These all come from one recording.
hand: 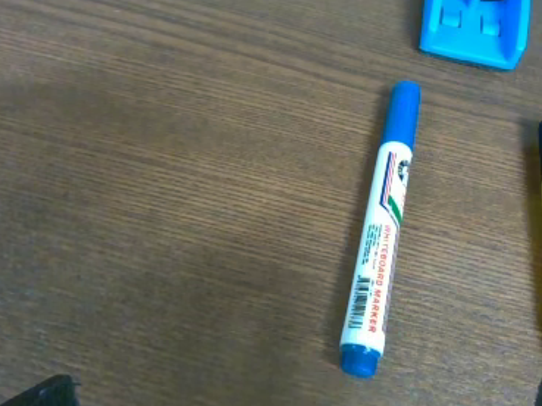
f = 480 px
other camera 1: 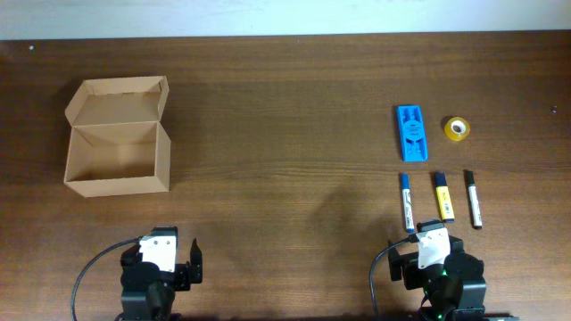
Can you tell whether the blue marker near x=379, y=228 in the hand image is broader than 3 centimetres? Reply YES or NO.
NO.
